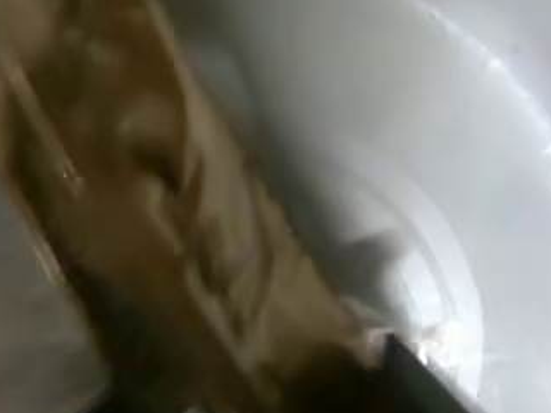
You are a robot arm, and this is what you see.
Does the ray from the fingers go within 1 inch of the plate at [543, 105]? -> no
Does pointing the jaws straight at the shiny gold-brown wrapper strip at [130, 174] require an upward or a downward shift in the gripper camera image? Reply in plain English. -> It has to go up to point at the shiny gold-brown wrapper strip at [130, 174].
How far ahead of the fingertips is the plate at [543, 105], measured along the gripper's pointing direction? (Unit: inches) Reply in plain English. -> Looks like 0.8 inches.
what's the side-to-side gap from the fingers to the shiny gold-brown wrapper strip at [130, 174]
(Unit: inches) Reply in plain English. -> 0.8 inches left or so.
